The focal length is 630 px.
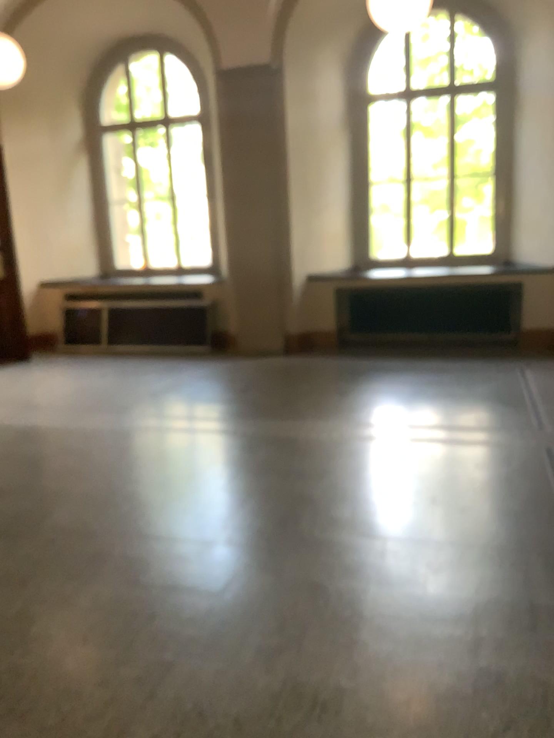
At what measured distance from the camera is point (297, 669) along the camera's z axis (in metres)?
2.09

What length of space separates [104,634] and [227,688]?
58 cm

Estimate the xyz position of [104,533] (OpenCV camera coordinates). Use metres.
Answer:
(-0.85, 0.86, 3.12)

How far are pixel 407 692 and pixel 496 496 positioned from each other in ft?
5.20

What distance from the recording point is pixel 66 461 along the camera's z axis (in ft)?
13.6

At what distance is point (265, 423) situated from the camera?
4730 mm

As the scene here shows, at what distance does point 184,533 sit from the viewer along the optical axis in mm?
3084

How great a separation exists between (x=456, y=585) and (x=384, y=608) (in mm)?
335

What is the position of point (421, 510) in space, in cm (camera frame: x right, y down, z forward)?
(74, 76, 319)

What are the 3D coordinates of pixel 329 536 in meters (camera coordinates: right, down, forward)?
(0.25, 0.83, 2.97)

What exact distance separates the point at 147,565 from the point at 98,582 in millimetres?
224

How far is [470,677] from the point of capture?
201 centimetres

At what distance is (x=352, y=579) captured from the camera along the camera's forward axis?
102 inches

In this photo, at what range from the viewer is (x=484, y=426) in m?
4.37

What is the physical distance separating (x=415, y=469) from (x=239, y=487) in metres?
1.04

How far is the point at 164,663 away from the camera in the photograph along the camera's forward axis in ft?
7.05

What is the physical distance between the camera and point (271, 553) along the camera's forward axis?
9.34 feet
